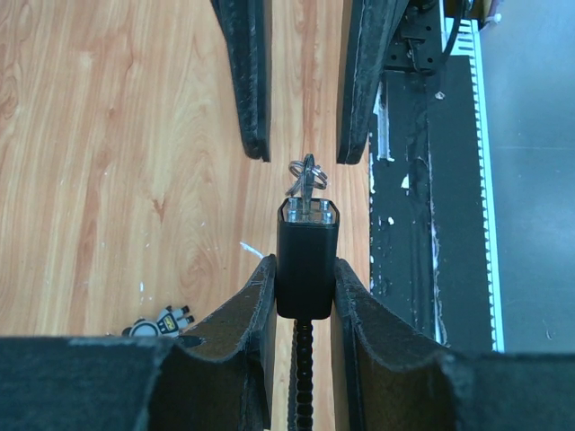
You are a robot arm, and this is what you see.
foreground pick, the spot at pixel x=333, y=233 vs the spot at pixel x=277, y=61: spot at pixel x=333, y=233
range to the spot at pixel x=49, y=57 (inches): 16.1
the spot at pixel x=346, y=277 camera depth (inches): 4.6
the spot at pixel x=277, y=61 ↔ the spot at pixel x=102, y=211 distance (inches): 9.1
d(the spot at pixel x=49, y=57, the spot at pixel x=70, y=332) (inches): 10.8
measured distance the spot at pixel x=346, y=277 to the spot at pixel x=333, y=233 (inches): 0.6
